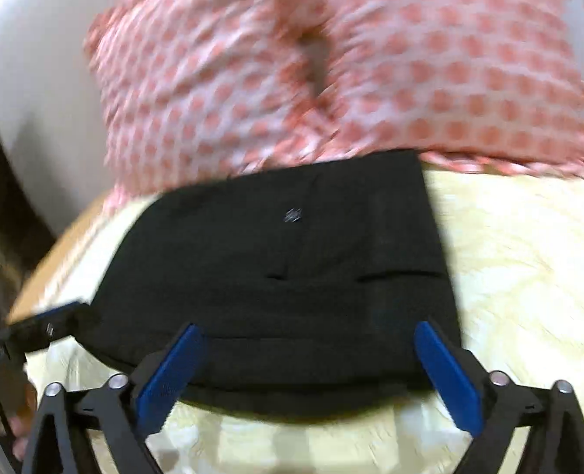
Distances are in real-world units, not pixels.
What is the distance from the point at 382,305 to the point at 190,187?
258mm

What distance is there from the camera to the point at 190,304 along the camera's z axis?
7.20 inches

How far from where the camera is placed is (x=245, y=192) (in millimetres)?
267

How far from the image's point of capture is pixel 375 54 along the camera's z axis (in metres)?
0.248

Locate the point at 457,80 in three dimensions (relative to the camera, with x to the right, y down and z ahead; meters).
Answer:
(0.177, -0.175, 0.216)

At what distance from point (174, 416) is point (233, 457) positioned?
0.175 feet

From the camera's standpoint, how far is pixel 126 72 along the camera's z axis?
13.54 inches

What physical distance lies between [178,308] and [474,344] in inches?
8.02

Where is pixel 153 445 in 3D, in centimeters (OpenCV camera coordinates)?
(-9.7, 13.9, 12.2)

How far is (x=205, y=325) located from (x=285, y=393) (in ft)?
0.236

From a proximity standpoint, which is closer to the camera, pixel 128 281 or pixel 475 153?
pixel 128 281

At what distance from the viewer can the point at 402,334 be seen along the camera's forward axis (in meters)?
0.110

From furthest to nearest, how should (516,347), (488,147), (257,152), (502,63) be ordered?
(257,152) → (488,147) → (502,63) → (516,347)

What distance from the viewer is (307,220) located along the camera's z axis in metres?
0.203

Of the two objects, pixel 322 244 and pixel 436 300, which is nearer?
pixel 436 300

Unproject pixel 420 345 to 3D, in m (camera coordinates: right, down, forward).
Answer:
(0.054, 0.046, 0.098)

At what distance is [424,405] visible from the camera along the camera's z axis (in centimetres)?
11.0

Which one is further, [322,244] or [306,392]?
[322,244]

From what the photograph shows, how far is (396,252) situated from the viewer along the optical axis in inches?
5.80

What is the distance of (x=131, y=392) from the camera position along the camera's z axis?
0.204 ft

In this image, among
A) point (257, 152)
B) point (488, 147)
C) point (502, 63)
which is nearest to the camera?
point (502, 63)

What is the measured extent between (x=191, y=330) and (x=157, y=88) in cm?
40.8

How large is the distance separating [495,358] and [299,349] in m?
0.118
